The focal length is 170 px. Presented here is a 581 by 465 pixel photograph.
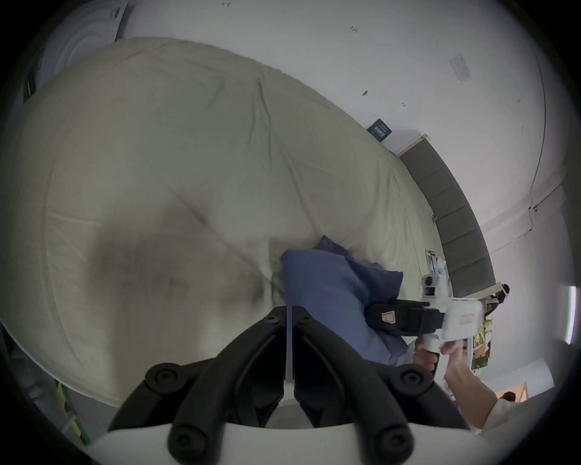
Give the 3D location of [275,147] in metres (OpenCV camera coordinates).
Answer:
(-0.025, -0.143, 0.264)

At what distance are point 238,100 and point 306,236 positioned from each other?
0.993 ft

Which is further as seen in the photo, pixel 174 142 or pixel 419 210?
pixel 419 210

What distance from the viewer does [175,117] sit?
176 mm

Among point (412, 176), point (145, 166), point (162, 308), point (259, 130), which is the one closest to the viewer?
point (162, 308)

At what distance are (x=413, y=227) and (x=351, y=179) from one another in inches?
16.10

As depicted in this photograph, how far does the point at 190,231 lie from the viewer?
5.73 inches

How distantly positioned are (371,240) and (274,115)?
1.085ft

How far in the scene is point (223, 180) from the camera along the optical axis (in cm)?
18.6

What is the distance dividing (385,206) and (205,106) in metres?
0.488

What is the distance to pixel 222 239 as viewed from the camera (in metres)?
0.162

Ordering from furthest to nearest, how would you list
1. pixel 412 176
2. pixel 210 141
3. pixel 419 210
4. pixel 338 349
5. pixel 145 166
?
pixel 412 176 > pixel 419 210 > pixel 210 141 > pixel 145 166 > pixel 338 349

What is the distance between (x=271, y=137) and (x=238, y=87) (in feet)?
0.655

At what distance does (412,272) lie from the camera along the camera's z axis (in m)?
0.410

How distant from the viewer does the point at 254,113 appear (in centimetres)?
27.5

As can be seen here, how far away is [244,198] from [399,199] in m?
0.618

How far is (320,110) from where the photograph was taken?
51.6 cm

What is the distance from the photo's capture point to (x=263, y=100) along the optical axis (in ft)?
1.065

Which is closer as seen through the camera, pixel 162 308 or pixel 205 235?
pixel 162 308

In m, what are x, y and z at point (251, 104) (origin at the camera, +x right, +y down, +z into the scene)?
(-0.080, -0.267, 0.288)

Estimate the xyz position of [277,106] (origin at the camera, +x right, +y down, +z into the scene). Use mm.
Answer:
(-33, -304, 342)

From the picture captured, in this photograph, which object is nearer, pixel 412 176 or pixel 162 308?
pixel 162 308

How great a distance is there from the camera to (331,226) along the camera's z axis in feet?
0.856
